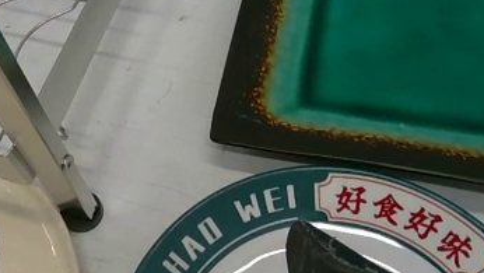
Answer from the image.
Question: Does a leftward translation of the gripper move it toward the dark teal plate at pixel (416,35)?
Answer: no

Question: Is a 10 cm forward movement of the gripper going to undershoot the dark teal plate at pixel (416,35) with the fingertips?
Answer: yes

